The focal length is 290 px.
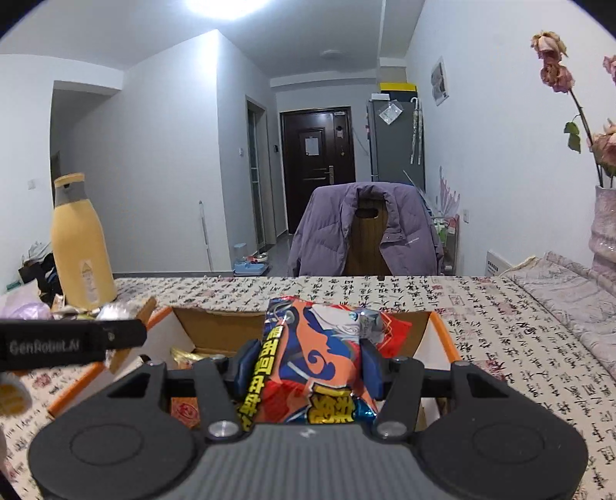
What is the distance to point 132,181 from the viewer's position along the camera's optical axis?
263.9 centimetres

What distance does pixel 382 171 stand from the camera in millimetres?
2743

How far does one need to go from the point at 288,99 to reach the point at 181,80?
88.63 inches

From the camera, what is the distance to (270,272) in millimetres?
2995

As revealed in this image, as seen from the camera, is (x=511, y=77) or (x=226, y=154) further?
(x=226, y=154)

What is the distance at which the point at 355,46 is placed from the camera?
268.0cm

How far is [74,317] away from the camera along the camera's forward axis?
421mm

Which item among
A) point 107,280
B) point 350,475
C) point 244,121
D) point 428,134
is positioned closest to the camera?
point 350,475

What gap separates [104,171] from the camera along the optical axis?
8.648 feet

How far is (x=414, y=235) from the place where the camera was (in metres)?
1.050

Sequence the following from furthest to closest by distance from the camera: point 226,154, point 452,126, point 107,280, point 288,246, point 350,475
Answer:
point 288,246 > point 226,154 > point 452,126 > point 107,280 > point 350,475

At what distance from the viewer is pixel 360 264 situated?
114.7cm

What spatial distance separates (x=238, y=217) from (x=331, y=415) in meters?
3.104

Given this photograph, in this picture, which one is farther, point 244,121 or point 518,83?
point 244,121

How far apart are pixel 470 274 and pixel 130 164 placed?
3401 mm

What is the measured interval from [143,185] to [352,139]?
3181 mm

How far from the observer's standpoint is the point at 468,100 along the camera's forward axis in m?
1.248

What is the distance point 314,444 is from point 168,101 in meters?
3.261

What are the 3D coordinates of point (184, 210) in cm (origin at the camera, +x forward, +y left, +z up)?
(268.5, 126.9, 69.4)

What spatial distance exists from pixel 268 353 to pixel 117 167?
3579 mm

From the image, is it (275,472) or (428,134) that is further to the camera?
(428,134)

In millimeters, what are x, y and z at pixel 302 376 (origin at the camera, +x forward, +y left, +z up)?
(109, 3, -39)

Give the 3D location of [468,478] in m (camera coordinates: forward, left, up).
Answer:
(0.036, -0.029, -0.037)
